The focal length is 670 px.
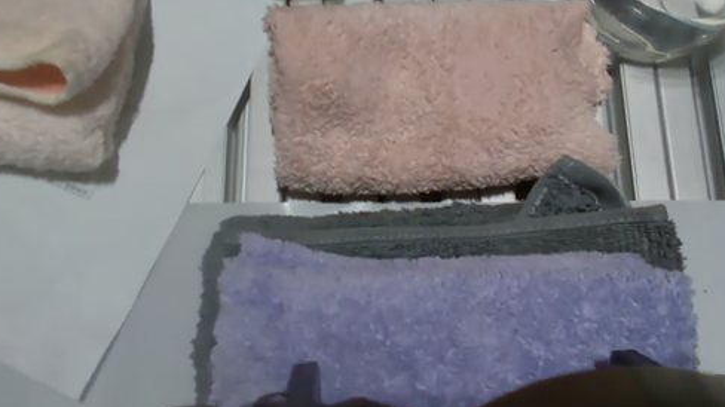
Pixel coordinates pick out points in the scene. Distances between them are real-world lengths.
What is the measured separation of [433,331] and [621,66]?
7.71 inches

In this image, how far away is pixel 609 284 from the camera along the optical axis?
0.722ft

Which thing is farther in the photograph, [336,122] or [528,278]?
[336,122]

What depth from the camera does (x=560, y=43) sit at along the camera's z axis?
11.96 inches

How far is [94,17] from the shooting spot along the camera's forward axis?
28.2cm

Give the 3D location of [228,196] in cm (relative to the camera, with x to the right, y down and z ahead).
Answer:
(-6.3, -0.3, 31.4)

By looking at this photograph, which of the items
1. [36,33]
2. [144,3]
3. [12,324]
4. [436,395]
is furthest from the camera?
[144,3]

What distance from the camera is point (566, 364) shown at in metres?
0.22

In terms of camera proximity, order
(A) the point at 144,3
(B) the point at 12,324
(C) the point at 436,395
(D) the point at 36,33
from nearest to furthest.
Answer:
(C) the point at 436,395 → (D) the point at 36,33 → (B) the point at 12,324 → (A) the point at 144,3

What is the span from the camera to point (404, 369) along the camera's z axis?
0.698 feet

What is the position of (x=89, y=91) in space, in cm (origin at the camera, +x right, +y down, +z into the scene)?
(-11.7, -4.8, 28.7)

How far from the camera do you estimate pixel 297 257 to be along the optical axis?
0.24 metres

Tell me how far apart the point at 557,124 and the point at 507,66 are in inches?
1.32

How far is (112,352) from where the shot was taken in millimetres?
292

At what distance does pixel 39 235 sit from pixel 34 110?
0.06m

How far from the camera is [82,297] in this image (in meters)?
0.30

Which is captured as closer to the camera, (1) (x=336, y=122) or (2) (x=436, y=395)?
(2) (x=436, y=395)

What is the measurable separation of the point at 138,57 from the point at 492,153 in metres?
0.18

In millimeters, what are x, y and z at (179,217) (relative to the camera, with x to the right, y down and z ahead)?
(-85, 7, 310)

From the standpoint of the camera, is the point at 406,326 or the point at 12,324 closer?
the point at 406,326

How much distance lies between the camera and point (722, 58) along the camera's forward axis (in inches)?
13.39

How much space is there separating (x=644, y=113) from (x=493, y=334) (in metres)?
0.17

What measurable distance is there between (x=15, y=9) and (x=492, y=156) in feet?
0.69
